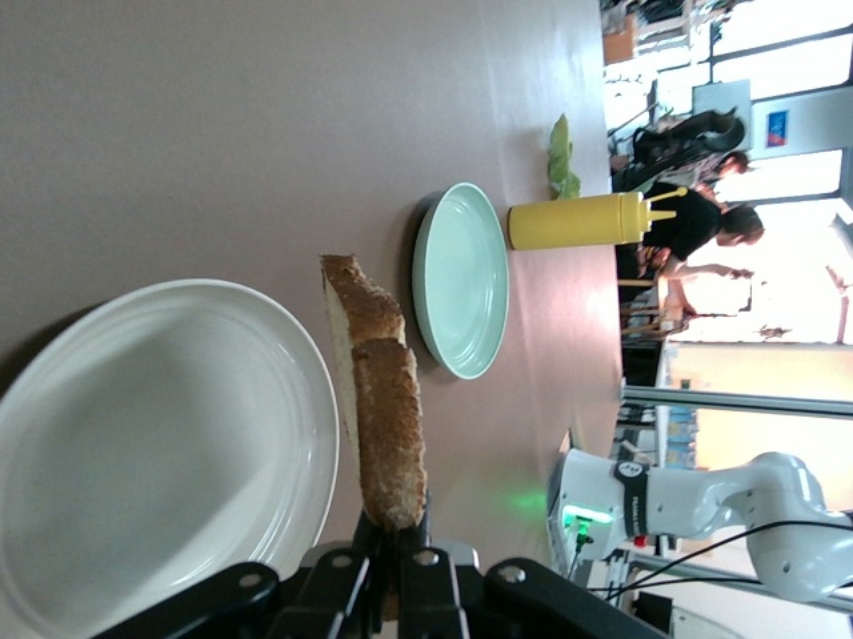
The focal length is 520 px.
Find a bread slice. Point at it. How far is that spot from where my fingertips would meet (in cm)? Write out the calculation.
Where the fingertips would meet: at (398, 520), depth ≈ 16.4 cm
Bread slice: at (375, 362), depth ≈ 13.0 cm
Ahead = object depth - fingertip depth = 13.0 - 16.4 = -3.4 cm
Right of the fingertips ≈ -0.4 cm
Down from the fingertips ≈ -5.3 cm
Distance = sqrt(ahead^2 + right^2 + down^2) = sqrt((-3.4)^2 + (-0.4)^2 + (-5.3)^2) = 6.3 cm
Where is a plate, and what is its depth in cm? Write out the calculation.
Location: (460, 269)
Edge pixels: (461, 183), (461, 377)
Apparent size = 377 - 183 = 194 px
Real size ≈ 19.8 cm
Depth = focal length * real size / apparent size = 520 * 19.8 / 194 = 53.1 cm
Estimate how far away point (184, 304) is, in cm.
26.2
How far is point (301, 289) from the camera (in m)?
0.357
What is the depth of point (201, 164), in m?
0.287
